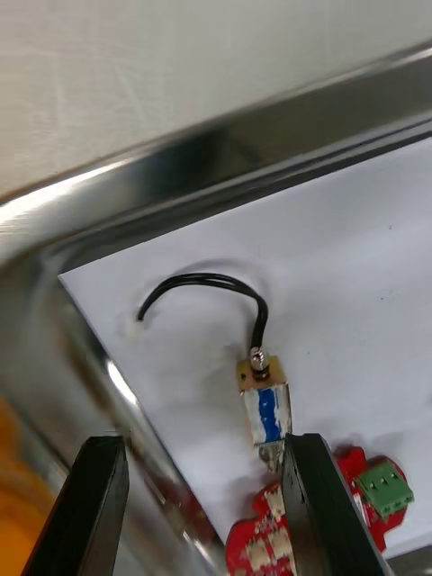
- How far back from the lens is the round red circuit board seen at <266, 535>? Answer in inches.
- That's 5.9 in.
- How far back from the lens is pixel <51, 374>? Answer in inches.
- That's 4.6 in.
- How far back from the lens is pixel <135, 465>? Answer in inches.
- That's 5.4 in.
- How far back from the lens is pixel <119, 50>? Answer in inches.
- That's 3.4 in.
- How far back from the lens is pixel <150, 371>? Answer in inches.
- That's 4.9 in.
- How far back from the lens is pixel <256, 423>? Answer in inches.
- That's 4.7 in.
